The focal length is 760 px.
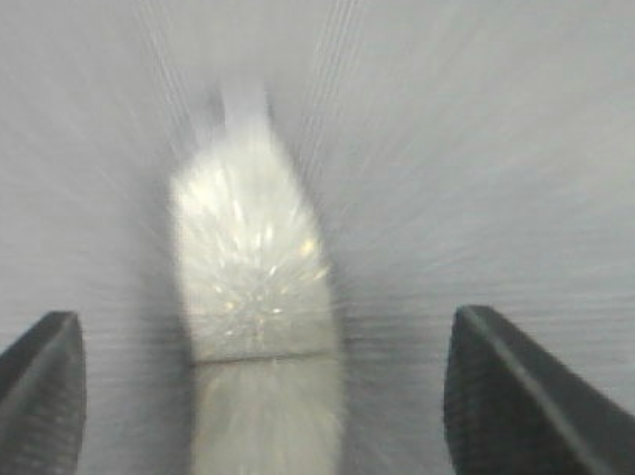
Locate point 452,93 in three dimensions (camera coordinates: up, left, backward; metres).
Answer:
(0.034, -0.032, -0.182)

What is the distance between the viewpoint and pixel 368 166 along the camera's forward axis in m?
0.183

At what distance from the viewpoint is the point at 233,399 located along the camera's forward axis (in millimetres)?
187

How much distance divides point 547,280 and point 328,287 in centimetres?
5.2

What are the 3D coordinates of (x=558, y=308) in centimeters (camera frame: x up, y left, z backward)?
(-1.7, -5.7, -19.0)

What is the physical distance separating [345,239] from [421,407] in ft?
0.145

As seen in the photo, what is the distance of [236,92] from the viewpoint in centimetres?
17.9

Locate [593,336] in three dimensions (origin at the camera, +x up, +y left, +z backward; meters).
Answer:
(-0.023, -0.066, -0.191)

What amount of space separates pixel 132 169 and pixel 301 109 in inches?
1.69

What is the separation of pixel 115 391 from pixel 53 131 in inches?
2.54

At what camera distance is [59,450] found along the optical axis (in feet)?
0.346

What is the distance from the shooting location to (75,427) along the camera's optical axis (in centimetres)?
11.5

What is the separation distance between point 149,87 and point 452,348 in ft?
0.317

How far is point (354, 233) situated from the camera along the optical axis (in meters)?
0.185

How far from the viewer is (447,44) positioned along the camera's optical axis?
0.594ft

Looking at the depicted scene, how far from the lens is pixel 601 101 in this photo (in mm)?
185

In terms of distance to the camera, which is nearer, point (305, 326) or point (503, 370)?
point (503, 370)

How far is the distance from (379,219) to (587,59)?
6.2 centimetres

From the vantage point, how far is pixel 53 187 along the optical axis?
0.180 m

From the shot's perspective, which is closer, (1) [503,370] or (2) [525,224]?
(1) [503,370]

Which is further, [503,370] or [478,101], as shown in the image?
[478,101]
